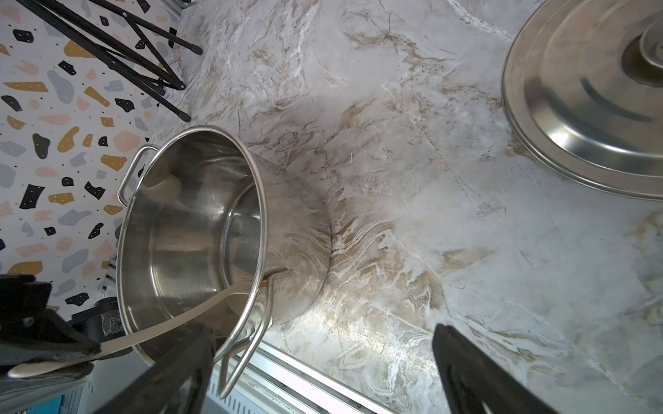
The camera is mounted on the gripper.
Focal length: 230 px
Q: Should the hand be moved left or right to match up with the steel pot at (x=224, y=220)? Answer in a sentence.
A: It's left for the steel pot at (x=224, y=220).
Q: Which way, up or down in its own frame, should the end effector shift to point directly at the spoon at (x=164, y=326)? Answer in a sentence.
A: For pointing at the spoon at (x=164, y=326), the required vertical shift in the gripper's frame is down.
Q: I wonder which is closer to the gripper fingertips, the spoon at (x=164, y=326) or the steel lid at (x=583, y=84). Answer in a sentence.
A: Pretty sure it's the spoon.
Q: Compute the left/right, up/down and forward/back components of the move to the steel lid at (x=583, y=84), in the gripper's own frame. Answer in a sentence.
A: It's 0.276 m right, 0.086 m up and 0.219 m forward in the gripper's frame.
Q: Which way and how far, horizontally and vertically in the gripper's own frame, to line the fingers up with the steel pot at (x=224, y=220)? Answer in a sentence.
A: The sideways and vertical offset from the gripper's axis to the steel pot at (x=224, y=220) is 0.200 m left and 0.135 m down.
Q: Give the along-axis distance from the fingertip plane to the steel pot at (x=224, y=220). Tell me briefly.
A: Around 0.323 m to go.
